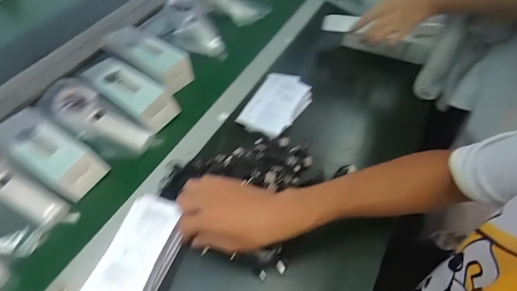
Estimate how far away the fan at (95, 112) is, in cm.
50.7
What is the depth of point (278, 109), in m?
0.53
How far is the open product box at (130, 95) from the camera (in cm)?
53.2
